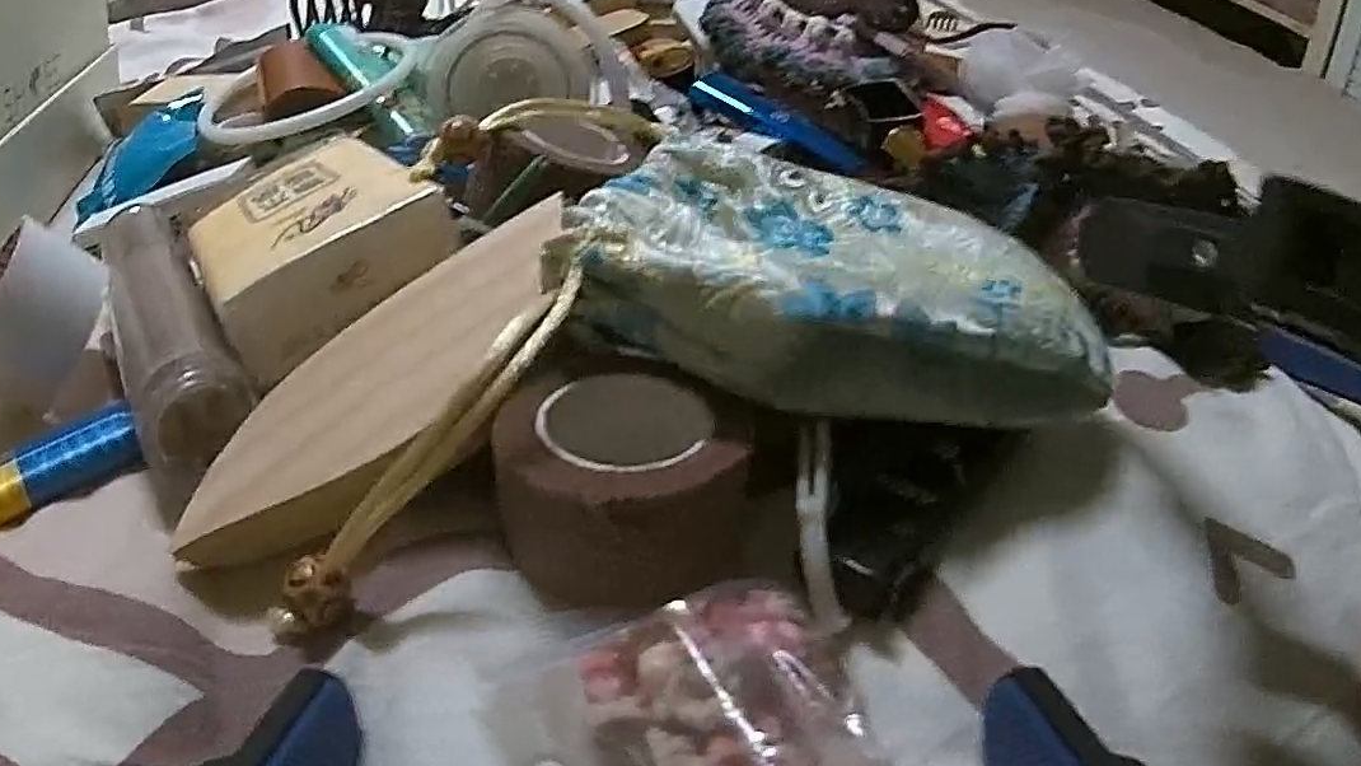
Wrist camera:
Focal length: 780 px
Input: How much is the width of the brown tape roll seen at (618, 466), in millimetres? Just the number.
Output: 39
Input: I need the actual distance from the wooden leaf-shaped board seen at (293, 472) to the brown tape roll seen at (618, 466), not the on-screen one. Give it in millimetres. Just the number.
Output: 55
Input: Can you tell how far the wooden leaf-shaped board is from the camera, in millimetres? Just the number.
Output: 120
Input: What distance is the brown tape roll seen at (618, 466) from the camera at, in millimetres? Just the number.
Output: 118
